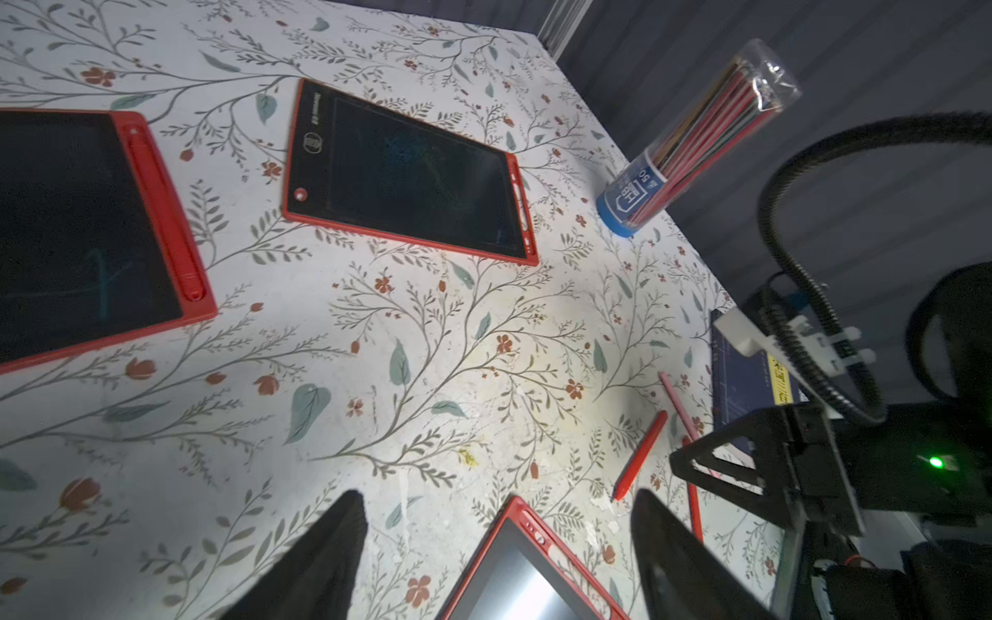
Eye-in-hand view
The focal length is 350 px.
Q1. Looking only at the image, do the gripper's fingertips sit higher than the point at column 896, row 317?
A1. No.

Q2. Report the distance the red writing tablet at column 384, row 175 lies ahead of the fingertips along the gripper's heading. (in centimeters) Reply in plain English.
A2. Along the gripper's pointing direction, the red writing tablet at column 384, row 175 lies ahead of the fingertips by 25.3 cm.

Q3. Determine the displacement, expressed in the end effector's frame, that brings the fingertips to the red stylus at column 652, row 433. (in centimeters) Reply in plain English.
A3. The fingertips will meet the red stylus at column 652, row 433 after a gripper-frame move of 14.8 cm to the right, 15.7 cm down and 17.9 cm forward.

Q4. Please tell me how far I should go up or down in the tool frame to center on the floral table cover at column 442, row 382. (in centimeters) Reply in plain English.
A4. For the arm to point straight at the floral table cover at column 442, row 382, its up/down shift in the gripper's own frame is 6.8 cm down.

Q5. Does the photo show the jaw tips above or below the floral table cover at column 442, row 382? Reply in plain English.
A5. In the photo, the jaw tips are below the floral table cover at column 442, row 382.

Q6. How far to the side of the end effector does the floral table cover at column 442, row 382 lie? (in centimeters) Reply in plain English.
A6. The side-to-side move that centers the gripper on the floral table cover at column 442, row 382 is 3.8 cm to the left.

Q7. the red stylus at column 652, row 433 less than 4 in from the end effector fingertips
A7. no

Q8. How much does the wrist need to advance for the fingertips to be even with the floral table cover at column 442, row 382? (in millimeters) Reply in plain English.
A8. Depth-wise, along the approach, the floral table cover at column 442, row 382 lies in front of the fingers by 139 mm.

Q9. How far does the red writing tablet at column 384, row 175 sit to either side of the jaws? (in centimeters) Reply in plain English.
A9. The sideways correction needed to align the end effector with the red writing tablet at column 384, row 175 is 9.5 cm to the left.

